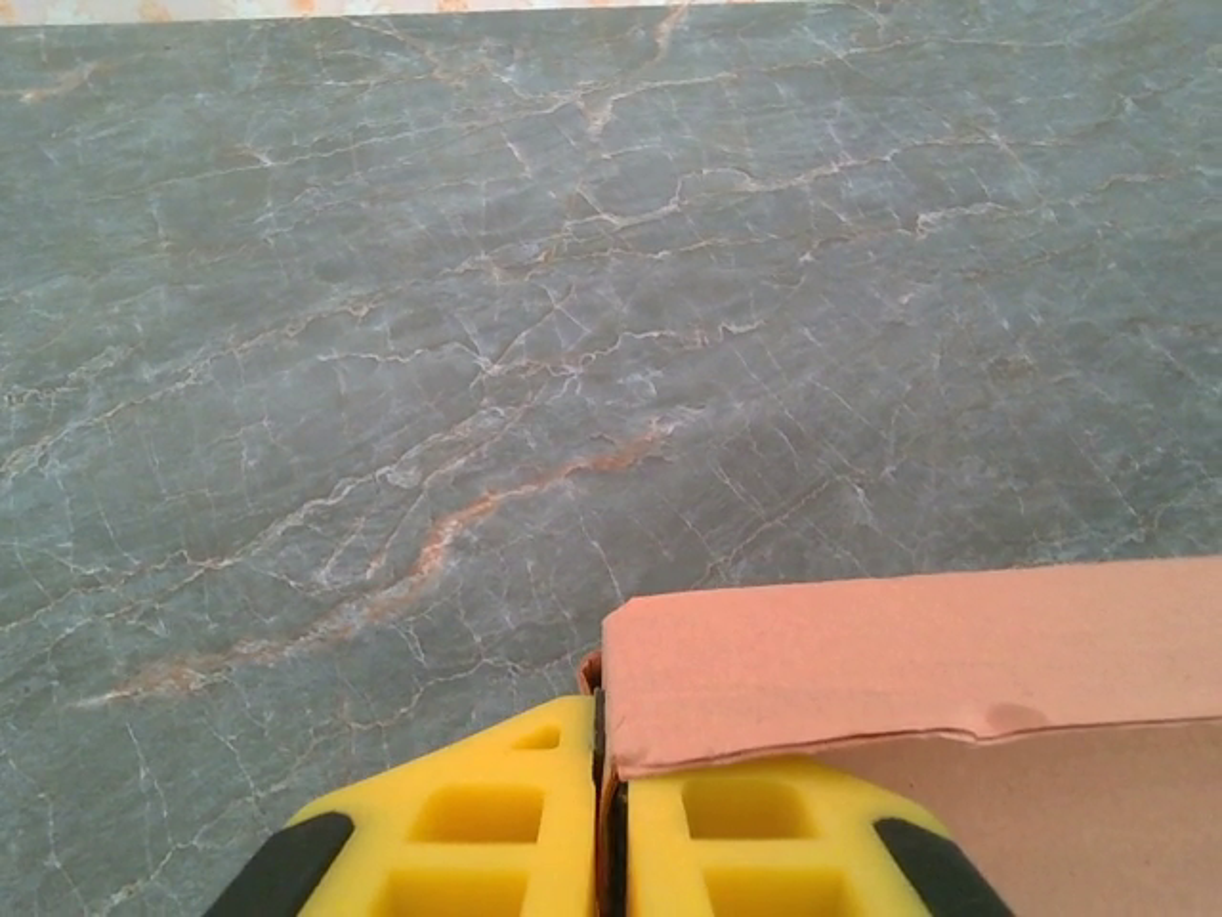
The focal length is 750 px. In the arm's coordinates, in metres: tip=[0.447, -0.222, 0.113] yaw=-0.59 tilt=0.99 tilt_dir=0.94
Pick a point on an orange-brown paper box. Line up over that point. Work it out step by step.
Orange-brown paper box: at (1041, 705)
Going straight down, the gripper lands at: (611, 738)
Error right in the image: about 0.043 m
Error up in the image: about -0.001 m
Image right, in the arm's axes = (cos(yaw), sin(yaw)) = (cos(-0.59), sin(-0.59)) = (0.831, -0.556)
Image up, in the arm's axes = (-sin(yaw), cos(yaw)) = (0.556, 0.831)
Move = error right * image right + error up * image up = 0.043 * (0.831, -0.556) + (-0.001) * (0.556, 0.831) = (0.035, -0.025) m
New position = tip + move = (0.447, -0.222) + (0.035, -0.025) = (0.482, -0.247) m
Length of the move = sqrt(0.035^2 + (-0.025)^2) = 0.043 m
Lined up before the move (within 0.02 m)? 0.043 >= 0.02, so no
